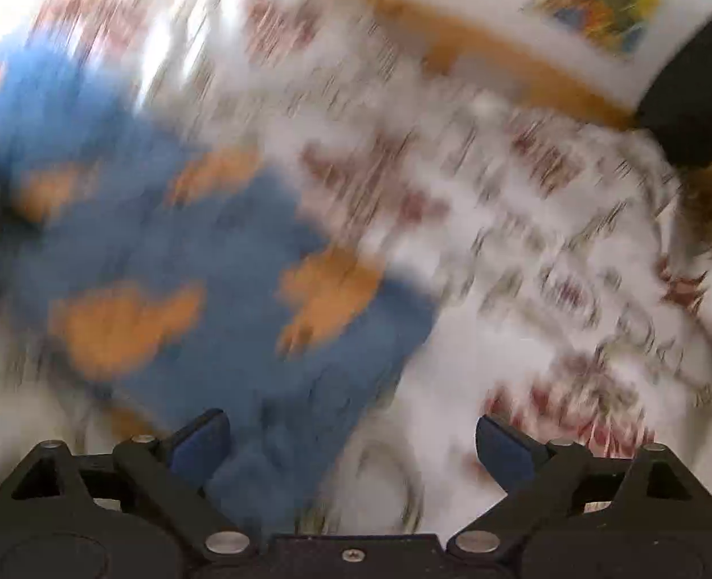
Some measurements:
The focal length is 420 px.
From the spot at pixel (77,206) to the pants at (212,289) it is 112 millimeters.
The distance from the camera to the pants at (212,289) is 201 millimeters.
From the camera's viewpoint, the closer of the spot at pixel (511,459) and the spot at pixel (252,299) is the spot at pixel (511,459).
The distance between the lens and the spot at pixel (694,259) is 385 millimeters.
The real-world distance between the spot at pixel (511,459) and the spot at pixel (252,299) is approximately 143 millimeters.
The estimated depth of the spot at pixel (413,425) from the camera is 184 millimeters.
